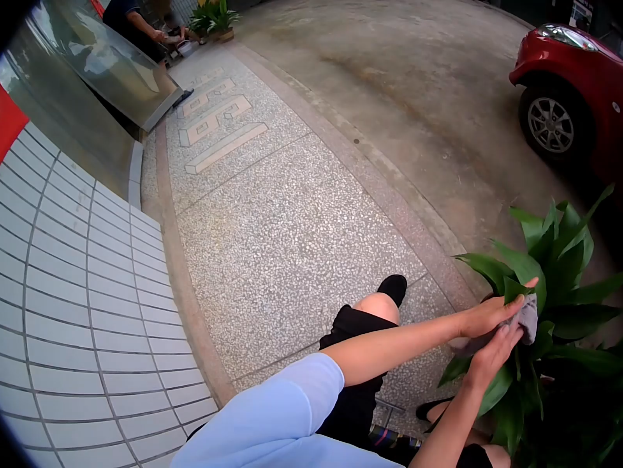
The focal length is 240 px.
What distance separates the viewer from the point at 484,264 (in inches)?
16.96

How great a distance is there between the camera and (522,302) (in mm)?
212

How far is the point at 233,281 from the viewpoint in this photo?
37.24 inches

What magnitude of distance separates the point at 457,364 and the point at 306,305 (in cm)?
57.1

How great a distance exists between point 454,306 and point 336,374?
663 mm

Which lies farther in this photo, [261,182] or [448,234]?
[261,182]

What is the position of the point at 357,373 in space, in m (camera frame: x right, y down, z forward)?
(0.065, 0.201, 0.296)

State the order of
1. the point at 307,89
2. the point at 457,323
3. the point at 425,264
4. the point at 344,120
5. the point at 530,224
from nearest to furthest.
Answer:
1. the point at 457,323
2. the point at 530,224
3. the point at 425,264
4. the point at 344,120
5. the point at 307,89

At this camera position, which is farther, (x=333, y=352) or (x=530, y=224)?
(x=530, y=224)

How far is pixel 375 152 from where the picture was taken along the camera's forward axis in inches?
41.29

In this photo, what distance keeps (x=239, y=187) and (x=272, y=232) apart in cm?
32.8

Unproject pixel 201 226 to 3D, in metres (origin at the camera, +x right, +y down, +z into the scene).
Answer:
(-0.546, -0.038, 1.093)

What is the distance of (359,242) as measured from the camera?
902mm

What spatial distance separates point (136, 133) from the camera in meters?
1.458

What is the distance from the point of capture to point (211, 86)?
1.643 meters

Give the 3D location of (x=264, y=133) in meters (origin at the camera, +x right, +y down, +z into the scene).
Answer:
(-0.271, -0.570, 1.258)

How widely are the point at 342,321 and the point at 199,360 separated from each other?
2.595 feet

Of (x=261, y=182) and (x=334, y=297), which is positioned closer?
(x=334, y=297)

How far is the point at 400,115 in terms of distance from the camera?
114.2cm

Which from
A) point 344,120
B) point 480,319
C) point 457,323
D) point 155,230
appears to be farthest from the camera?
point 344,120

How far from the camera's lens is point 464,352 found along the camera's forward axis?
325mm

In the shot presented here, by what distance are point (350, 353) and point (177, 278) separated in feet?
3.266

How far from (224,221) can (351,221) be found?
58.3cm
